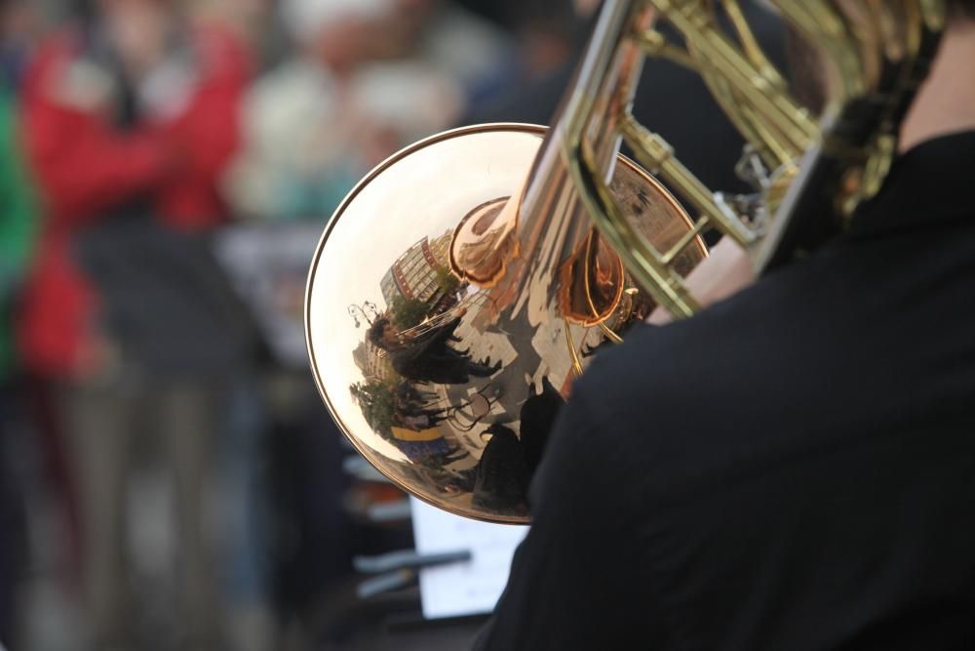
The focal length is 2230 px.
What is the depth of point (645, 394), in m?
1.016
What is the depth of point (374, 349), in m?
1.267
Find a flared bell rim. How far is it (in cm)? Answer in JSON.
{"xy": [313, 274], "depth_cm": 129.2}
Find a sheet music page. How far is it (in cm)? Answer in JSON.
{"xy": [467, 575], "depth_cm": 144.2}
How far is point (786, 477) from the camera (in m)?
1.002
